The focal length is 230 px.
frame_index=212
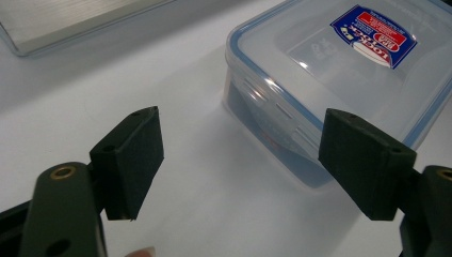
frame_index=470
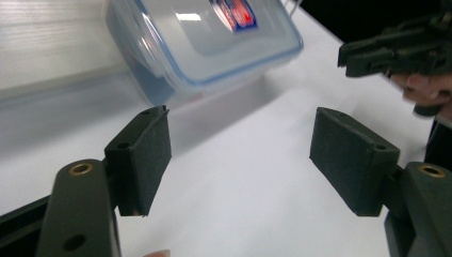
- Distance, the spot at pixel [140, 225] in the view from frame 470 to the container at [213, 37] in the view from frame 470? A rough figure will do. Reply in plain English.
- The distance of the spot at pixel [140, 225] in the view from frame 470 from the container at [213, 37] in the view from frame 470 is about 15 cm.
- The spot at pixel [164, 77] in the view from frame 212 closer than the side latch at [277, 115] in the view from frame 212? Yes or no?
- no
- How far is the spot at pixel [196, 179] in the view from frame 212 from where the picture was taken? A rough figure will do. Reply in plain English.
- The depth of the spot at pixel [196, 179] in the view from frame 212 is 17 cm.
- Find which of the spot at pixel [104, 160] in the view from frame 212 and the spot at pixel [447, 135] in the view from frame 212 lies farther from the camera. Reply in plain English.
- Of the spot at pixel [104, 160] in the view from frame 212 and the spot at pixel [447, 135] in the view from frame 212, the one farther from the camera is the spot at pixel [447, 135] in the view from frame 212.
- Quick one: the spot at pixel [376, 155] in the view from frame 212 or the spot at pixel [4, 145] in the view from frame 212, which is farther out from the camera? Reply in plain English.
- Measured from the camera, the farther of the spot at pixel [4, 145] in the view from frame 212 and the spot at pixel [376, 155] in the view from frame 212 is the spot at pixel [4, 145] in the view from frame 212.
